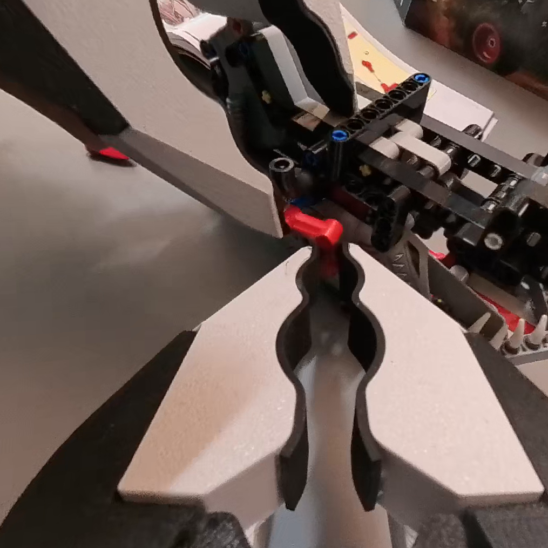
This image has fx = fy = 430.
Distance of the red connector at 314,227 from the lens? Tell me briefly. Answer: Its depth is about 143 mm.
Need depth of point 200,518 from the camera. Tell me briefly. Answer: Estimated at 62 mm.
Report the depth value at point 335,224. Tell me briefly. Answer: That's 143 mm.
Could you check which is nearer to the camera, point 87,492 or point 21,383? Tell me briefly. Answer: Point 87,492 is nearer.
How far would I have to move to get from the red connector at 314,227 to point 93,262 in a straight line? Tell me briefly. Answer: They're about 101 mm apart.
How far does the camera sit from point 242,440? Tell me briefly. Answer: Somewhere near 71 mm.
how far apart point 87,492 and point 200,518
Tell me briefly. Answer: Just about 17 mm.
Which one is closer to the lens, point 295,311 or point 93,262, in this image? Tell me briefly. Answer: Point 295,311, it seems.
